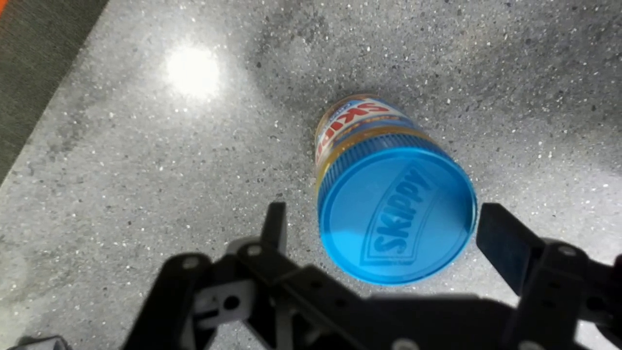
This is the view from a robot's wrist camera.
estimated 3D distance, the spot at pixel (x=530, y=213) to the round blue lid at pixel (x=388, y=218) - 215 mm.
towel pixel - Not visible.
